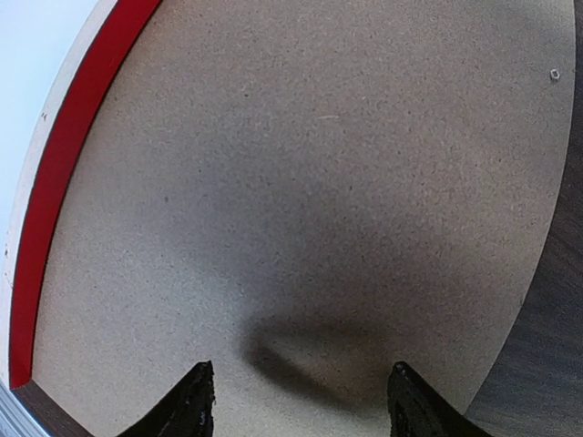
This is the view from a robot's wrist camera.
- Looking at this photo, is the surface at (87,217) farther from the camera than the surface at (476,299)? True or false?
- True.
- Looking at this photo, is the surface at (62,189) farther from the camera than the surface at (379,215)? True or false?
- True.
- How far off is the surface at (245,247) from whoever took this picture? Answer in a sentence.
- The surface at (245,247) sits about 10.5 cm away.
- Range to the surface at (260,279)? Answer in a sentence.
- The surface at (260,279) sits about 10.4 cm away.
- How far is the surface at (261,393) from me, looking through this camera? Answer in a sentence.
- The surface at (261,393) sits about 10.7 cm away.
